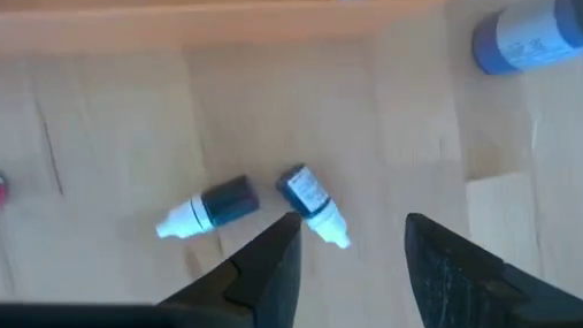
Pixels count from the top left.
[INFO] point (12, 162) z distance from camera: 17.8 cm
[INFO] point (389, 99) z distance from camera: 20.0 cm
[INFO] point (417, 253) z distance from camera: 9.0 cm
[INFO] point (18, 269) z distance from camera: 18.1 cm
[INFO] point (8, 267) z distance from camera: 18.0 cm
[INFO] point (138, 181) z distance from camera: 18.5 cm
